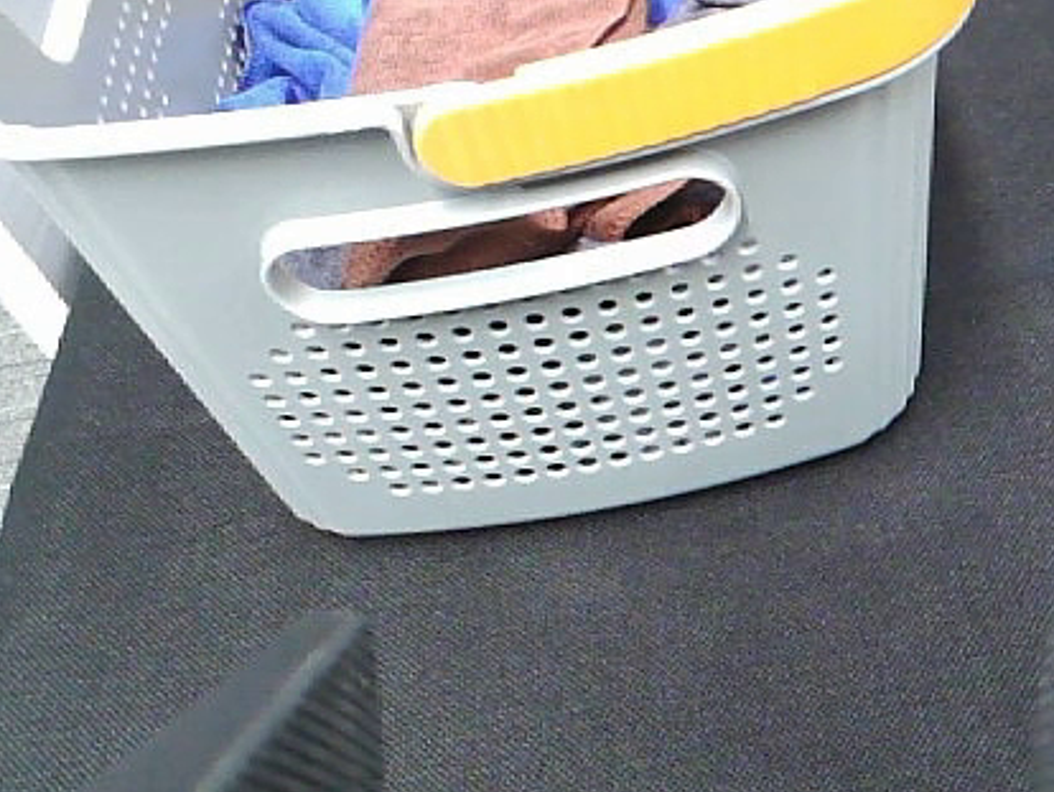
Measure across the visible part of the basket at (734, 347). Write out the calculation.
Real size ≈ 23.0 cm
Edge pixels: (26, 174), (927, 174)
Apparent size = 927 − 26 = 901 px
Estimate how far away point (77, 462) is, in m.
0.484
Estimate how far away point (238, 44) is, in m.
0.515
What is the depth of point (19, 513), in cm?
47.1
